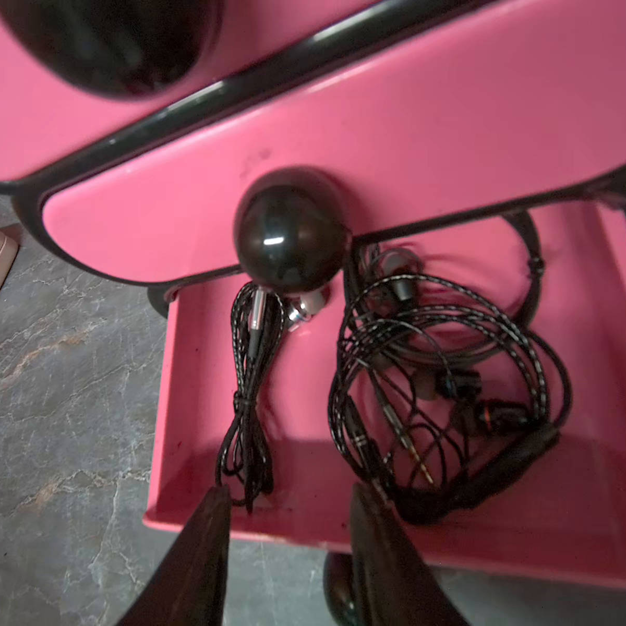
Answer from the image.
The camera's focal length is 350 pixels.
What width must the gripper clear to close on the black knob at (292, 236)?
2.6 cm.

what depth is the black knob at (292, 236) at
8.1 cm.

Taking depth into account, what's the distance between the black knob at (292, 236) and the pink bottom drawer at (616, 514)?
12.4 cm.

